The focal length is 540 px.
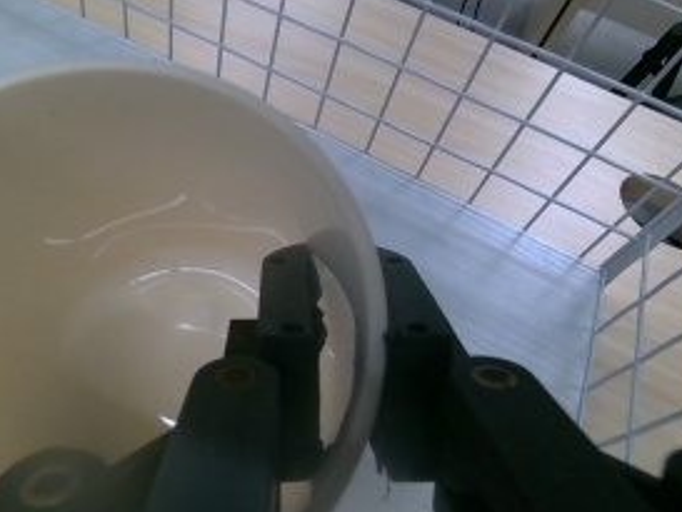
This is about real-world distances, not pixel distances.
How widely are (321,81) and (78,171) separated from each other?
164 mm

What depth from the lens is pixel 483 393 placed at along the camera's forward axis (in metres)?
0.070

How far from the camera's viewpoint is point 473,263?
0.219 metres

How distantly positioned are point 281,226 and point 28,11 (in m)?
0.195

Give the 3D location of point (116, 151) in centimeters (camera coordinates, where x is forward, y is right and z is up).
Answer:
(13.8, -6.0, 2.8)

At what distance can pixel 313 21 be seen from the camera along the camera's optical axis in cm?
31.0

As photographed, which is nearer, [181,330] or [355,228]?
[355,228]

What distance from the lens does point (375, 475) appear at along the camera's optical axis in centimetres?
16.1

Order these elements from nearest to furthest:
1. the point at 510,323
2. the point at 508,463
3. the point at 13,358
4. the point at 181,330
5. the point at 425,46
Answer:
the point at 508,463, the point at 13,358, the point at 181,330, the point at 510,323, the point at 425,46

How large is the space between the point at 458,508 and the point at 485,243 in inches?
6.48

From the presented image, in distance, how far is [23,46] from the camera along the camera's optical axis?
230mm

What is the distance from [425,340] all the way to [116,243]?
121 mm

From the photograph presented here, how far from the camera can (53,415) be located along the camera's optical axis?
0.152 meters

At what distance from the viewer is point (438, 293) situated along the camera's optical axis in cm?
20.6

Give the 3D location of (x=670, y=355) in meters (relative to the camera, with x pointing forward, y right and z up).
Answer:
(0.231, 0.131, -0.040)

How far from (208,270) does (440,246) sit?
0.309ft

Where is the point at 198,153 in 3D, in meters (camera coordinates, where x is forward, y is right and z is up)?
(0.140, -0.038, 0.027)

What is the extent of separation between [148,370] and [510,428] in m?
0.131

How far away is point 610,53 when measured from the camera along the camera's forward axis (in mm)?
1409

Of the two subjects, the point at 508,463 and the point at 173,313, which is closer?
the point at 508,463

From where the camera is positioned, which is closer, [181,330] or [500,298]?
[181,330]

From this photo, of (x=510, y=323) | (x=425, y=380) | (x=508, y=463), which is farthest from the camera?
(x=510, y=323)

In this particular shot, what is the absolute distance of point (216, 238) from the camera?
169mm
